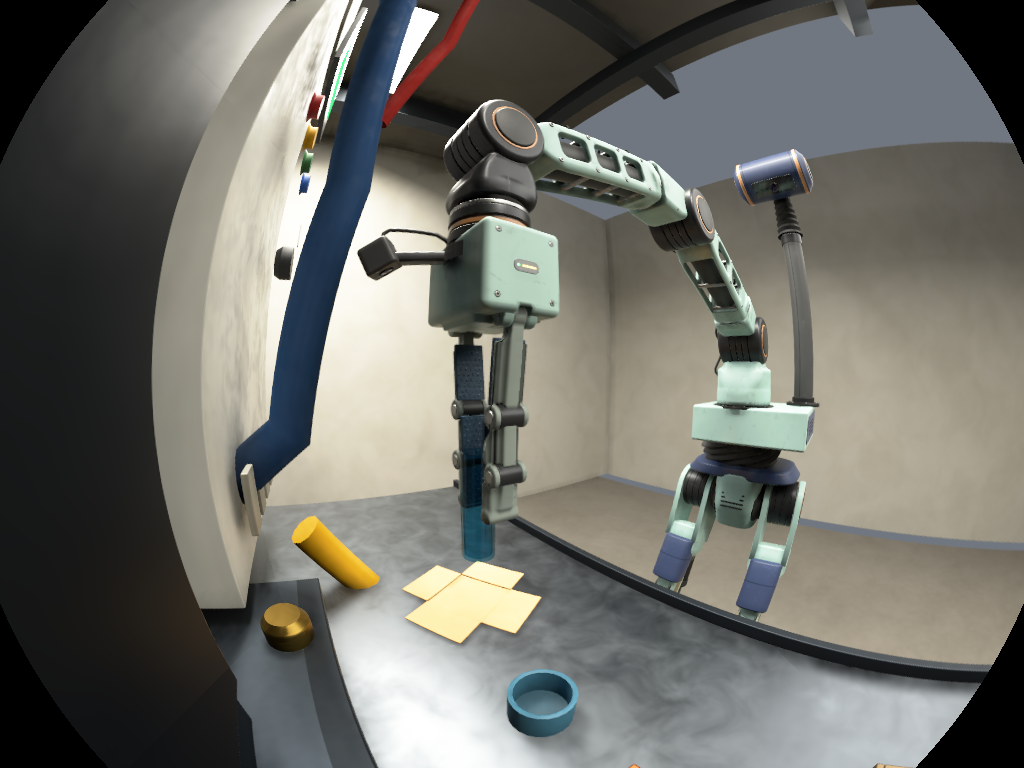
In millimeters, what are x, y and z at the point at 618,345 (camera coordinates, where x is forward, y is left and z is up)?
(3539, -1167, 422)

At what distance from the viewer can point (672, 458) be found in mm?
2973

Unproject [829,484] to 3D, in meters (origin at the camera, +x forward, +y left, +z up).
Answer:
(1.685, -2.457, -0.778)

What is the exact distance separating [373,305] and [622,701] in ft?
7.941

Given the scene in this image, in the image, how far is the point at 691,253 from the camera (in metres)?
0.468

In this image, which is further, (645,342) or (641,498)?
(645,342)

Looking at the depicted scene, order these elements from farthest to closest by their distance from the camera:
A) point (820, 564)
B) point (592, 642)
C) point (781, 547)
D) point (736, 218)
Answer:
1. point (736, 218)
2. point (820, 564)
3. point (781, 547)
4. point (592, 642)

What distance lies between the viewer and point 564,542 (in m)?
0.569

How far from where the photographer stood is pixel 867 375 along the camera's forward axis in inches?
57.57

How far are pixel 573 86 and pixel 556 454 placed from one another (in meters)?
3.088

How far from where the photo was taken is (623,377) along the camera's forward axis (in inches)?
137.43

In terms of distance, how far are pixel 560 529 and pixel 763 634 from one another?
2.167 meters

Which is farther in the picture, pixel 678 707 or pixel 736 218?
pixel 736 218

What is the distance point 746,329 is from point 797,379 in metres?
0.222

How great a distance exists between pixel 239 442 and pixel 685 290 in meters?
3.346

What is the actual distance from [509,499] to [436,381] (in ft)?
7.680

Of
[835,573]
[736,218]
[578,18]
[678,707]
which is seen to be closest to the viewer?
[678,707]

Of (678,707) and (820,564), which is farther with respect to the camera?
(820,564)

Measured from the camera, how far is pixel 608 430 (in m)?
3.649

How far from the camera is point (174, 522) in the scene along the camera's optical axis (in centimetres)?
16.3

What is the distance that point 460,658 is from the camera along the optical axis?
29.6cm

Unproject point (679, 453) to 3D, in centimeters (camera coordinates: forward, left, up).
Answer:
(291.0, -161.1, -66.9)

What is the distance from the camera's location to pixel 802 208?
1.751 metres
